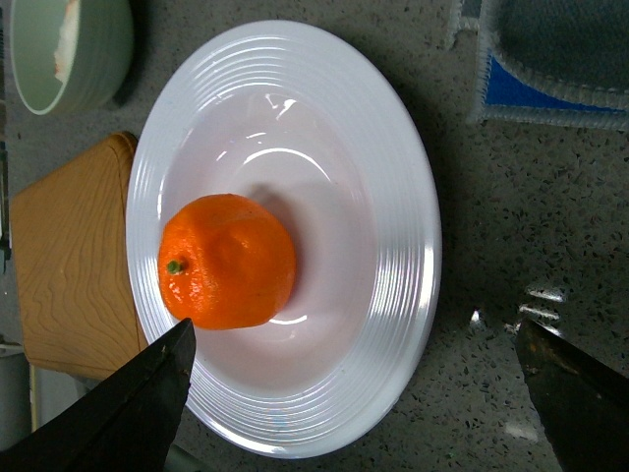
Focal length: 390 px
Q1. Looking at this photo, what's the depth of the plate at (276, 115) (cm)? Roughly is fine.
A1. 21cm

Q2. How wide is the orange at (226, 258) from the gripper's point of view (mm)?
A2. 70mm

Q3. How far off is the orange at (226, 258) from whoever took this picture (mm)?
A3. 180mm

